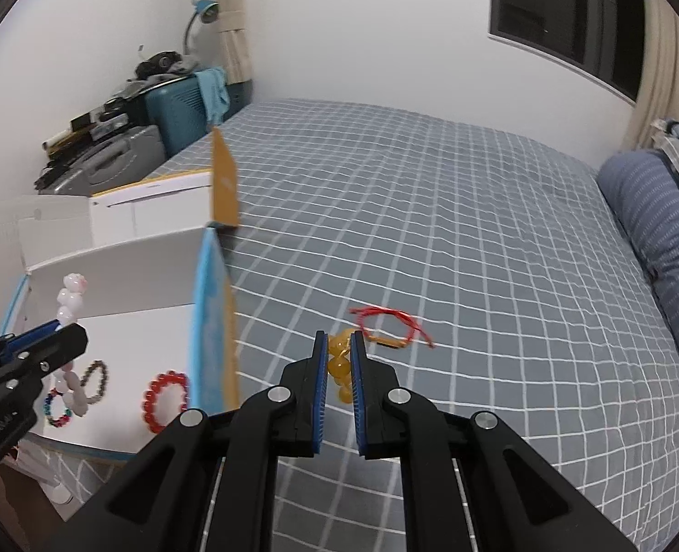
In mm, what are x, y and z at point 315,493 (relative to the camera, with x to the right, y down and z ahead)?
(-23, 200, 202)

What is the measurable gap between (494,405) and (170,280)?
41.1 cm

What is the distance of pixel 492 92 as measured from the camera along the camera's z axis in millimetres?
765

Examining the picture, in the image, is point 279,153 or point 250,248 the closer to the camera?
point 250,248

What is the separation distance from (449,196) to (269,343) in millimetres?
501

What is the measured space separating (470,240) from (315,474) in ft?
1.480

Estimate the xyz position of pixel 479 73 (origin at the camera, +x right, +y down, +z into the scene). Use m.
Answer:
(0.508, -0.735, 0.736)

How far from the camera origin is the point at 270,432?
0.064 m

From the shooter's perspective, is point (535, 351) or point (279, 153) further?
point (279, 153)

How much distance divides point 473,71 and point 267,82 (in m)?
0.853

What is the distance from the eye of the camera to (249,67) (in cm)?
90.6

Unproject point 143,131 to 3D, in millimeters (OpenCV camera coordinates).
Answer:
(-630, -459, 652)

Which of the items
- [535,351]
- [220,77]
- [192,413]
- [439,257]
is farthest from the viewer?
[220,77]

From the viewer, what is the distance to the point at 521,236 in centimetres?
50.3

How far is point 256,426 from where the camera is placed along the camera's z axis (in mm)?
64

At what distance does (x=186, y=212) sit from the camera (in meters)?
0.467

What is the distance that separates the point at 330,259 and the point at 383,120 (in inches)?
27.29

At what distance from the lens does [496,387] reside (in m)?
0.271

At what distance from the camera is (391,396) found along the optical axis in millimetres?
77

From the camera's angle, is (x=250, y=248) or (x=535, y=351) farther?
(x=250, y=248)

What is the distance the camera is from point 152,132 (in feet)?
2.248

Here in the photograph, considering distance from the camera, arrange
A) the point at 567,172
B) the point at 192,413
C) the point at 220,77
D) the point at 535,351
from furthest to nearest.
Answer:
the point at 220,77 → the point at 567,172 → the point at 535,351 → the point at 192,413

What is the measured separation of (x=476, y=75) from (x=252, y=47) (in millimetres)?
925
